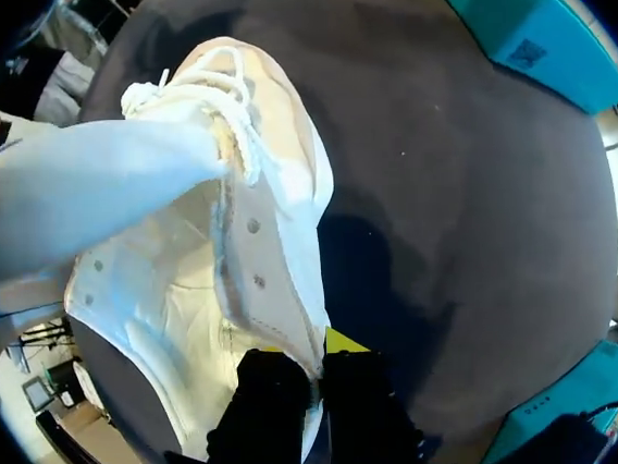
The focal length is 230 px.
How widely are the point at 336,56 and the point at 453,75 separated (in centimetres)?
11.1

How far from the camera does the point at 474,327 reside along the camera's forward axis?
13.8 cm

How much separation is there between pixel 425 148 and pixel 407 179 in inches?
1.22

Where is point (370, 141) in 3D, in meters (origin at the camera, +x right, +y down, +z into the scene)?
(0.044, -0.067, 0.154)

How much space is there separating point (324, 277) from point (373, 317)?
4.6 cm

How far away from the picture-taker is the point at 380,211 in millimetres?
152

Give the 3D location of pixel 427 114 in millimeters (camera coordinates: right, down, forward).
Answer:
(93, -96, 149)

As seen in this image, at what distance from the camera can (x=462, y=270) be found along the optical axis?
0.142 metres

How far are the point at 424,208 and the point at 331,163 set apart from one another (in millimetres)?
74

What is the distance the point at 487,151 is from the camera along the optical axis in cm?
14.1

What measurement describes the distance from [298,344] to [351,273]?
8.3cm

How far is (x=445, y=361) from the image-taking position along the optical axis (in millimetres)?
140

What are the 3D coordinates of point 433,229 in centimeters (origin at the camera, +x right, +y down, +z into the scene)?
(8.9, -0.3, 14.7)

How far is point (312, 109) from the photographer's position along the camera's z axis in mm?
160

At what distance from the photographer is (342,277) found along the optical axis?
6.07 inches

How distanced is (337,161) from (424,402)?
0.215 metres

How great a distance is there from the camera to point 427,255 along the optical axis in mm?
147

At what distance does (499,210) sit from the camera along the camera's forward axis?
0.139 metres
